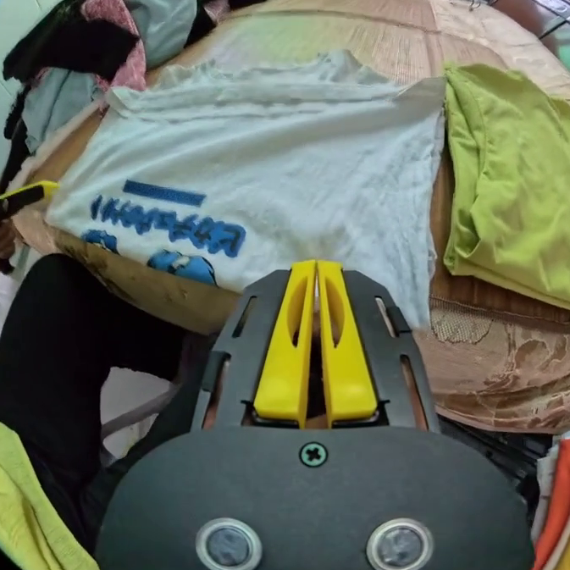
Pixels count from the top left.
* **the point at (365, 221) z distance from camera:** 20.3cm
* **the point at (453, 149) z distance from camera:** 19.5cm
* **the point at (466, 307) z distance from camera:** 17.9cm
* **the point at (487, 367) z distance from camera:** 17.5cm
